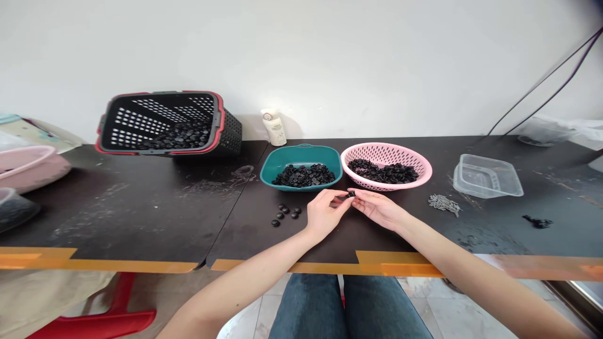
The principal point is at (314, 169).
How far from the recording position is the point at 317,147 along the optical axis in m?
0.498

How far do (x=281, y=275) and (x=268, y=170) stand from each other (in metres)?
0.296

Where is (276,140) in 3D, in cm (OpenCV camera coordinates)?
(-15.5, -15.7, 60.8)

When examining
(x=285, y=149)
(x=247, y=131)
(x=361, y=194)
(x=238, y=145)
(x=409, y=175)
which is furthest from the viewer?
(x=247, y=131)

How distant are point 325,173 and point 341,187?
0.093m

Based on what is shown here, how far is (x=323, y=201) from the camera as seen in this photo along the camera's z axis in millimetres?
289

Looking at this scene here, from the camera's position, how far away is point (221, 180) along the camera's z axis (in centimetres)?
48.5

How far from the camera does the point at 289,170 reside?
1.605ft

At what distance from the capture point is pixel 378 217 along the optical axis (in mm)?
318

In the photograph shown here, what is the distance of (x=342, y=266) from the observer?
0.929 feet

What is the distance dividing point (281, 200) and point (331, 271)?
230mm

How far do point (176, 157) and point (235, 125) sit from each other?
0.325 m

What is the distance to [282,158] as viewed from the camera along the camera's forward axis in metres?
0.481

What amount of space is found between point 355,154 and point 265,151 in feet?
1.187

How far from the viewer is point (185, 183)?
48.9 centimetres

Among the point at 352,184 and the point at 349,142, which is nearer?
the point at 352,184

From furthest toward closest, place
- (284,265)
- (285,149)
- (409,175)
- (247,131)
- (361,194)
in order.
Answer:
(247,131), (285,149), (409,175), (361,194), (284,265)

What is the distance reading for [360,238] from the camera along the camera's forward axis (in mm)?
328

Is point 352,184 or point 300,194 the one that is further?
point 352,184

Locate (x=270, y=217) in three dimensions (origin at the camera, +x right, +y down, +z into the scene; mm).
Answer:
(-109, 158, 370)

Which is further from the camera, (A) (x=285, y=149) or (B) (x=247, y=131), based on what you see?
(B) (x=247, y=131)

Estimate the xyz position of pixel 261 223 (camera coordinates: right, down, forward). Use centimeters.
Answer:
(-12.7, 17.1, 35.6)

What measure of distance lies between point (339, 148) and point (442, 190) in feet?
1.381
